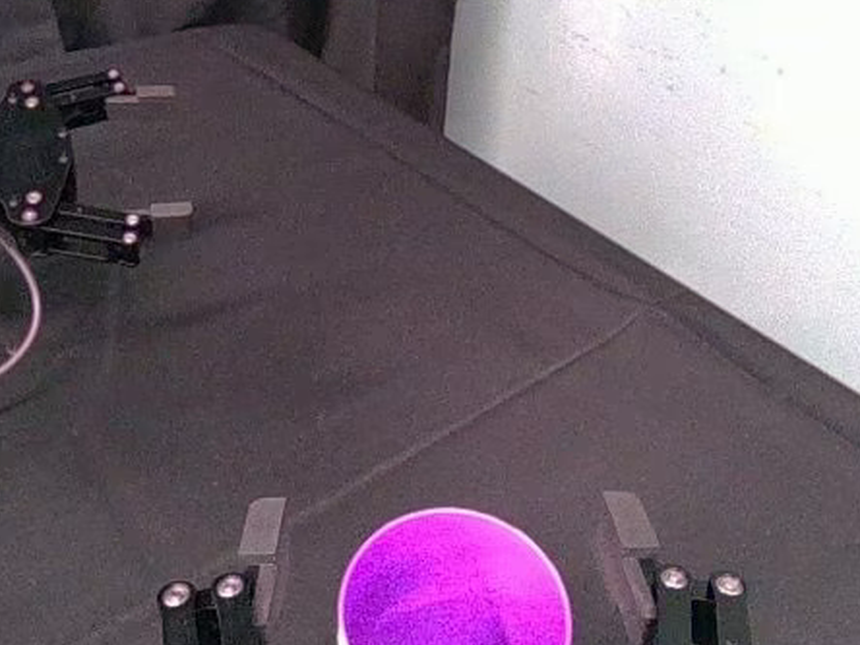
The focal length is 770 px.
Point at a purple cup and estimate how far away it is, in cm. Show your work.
Location: (450, 593)
Edges: (339, 600), (564, 592)
Apparent span = √((564 − 339)² + (600 − 592)²) = 225 px
Actual span ≈ 6.5 cm
Distance = focal length × actual span / apparent span = 770 × 6.5 / 225 = 22.2 cm
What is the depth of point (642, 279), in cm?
47.9
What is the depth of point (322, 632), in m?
0.296
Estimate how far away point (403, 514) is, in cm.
34.1
